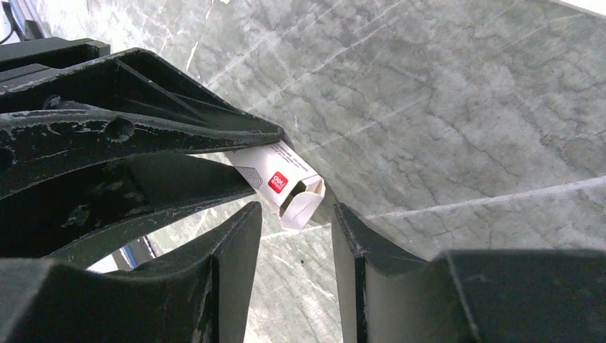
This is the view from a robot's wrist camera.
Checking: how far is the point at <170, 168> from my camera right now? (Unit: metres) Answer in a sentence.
I'd estimate 0.155 m.

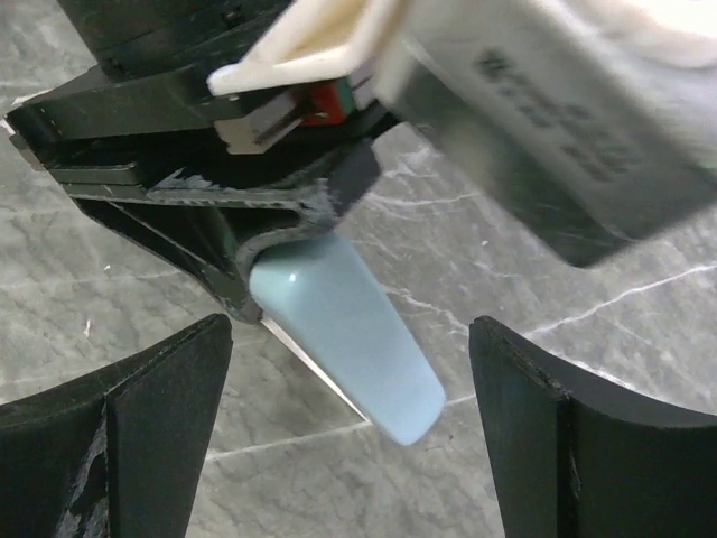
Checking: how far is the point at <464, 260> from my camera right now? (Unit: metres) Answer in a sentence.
I'd estimate 0.246 m.

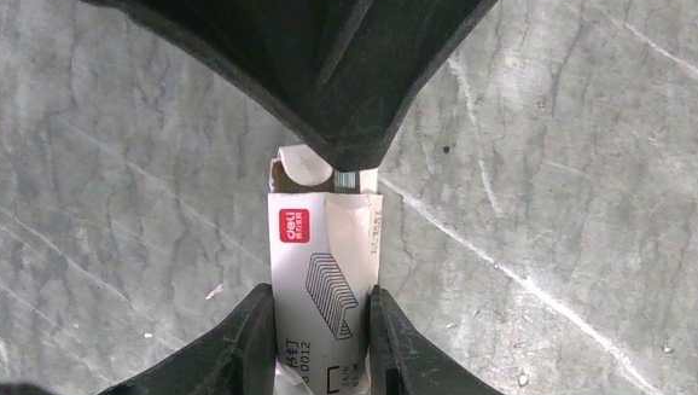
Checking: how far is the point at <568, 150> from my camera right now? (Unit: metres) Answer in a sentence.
I'd estimate 0.151 m.

